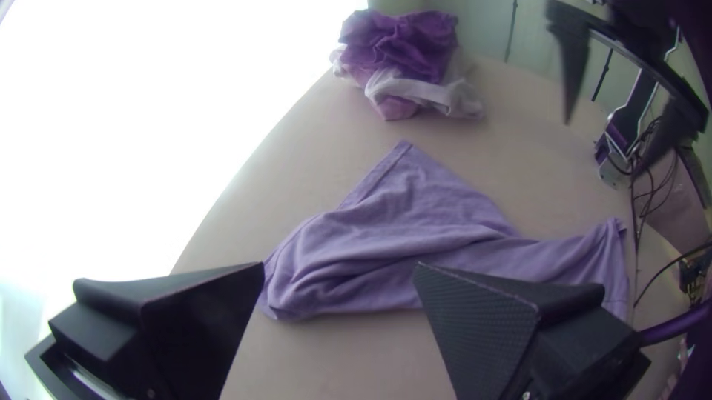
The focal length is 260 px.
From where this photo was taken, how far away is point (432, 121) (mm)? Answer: approximately 417 millimetres
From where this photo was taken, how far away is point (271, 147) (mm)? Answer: approximately 455 millimetres
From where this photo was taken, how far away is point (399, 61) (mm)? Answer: approximately 344 millimetres
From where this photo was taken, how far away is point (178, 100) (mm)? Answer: approximately 420 millimetres
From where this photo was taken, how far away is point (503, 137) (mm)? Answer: approximately 373 millimetres
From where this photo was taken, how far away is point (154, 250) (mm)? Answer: approximately 396 millimetres
